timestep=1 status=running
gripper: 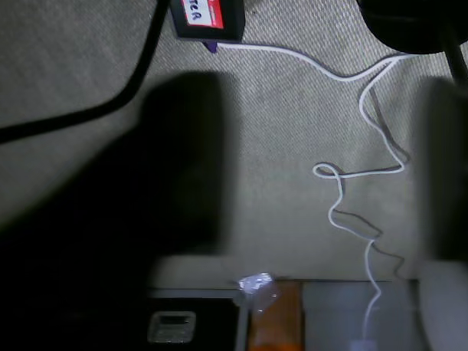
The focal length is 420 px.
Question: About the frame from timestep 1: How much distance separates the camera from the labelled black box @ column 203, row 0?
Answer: Looks like 23.0 in.

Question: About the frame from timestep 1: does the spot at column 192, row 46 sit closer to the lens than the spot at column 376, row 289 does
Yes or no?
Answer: yes

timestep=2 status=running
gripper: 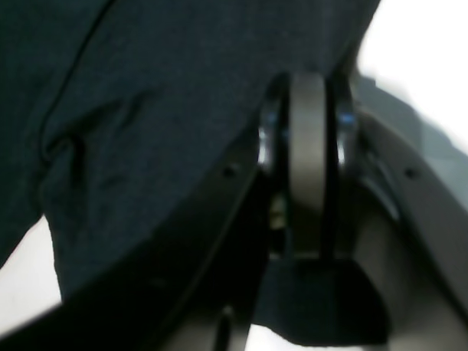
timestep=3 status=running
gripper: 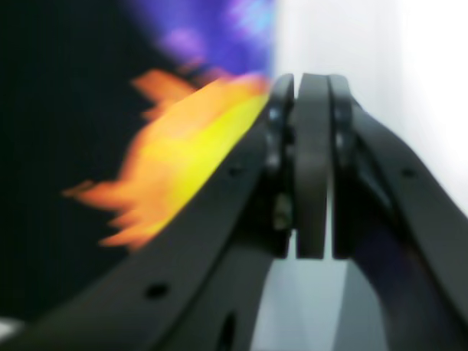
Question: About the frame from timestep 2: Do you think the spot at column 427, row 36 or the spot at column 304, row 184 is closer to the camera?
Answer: The spot at column 304, row 184, it seems.

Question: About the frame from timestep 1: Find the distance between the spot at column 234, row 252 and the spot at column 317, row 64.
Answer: 32.7 in or so.

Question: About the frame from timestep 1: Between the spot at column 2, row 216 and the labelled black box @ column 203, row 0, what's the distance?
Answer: 40.8 in or so.

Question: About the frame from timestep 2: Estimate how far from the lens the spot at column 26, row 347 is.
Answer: Around 2.2 in.

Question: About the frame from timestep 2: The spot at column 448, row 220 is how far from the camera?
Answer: I'd estimate 2.6 in.

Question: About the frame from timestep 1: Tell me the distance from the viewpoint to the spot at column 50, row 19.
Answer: Estimated at 29.8 in.

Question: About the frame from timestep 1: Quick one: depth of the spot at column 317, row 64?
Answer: That's 29.8 in.

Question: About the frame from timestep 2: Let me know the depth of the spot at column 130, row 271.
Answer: The spot at column 130, row 271 sits about 2.6 in away.

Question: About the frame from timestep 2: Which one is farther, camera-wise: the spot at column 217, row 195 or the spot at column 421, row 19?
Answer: The farther one is the spot at column 421, row 19.

